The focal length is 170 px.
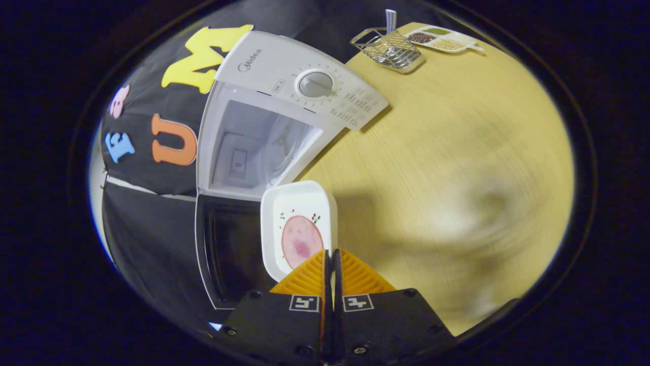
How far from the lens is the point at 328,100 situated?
7.09 inches

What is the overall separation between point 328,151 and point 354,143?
7.2 cm

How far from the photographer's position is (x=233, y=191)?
0.375 metres

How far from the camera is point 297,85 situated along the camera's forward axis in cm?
14.6

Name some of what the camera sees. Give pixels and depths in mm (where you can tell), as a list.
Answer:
- control dial (315,84): 147 mm
- wire rack (388,48)
- white square plate (299,213): 198 mm
- open door (228,254): 324 mm

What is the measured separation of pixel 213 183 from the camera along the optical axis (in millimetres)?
342

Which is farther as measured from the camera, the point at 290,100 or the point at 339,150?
the point at 339,150

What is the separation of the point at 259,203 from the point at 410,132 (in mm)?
407

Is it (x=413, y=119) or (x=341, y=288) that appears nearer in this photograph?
(x=341, y=288)

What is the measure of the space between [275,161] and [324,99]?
0.288 m

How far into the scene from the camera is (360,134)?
0.275 meters

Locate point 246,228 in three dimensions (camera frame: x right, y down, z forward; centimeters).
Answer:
(-21.0, 12.6, 38.1)

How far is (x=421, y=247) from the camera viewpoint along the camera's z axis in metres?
0.164

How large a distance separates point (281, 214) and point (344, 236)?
0.117 metres

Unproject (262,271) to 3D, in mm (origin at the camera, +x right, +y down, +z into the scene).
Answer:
(-171, 262, 364)

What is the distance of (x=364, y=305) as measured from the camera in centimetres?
5.7

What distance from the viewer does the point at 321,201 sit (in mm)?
177

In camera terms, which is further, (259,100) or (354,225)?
(354,225)
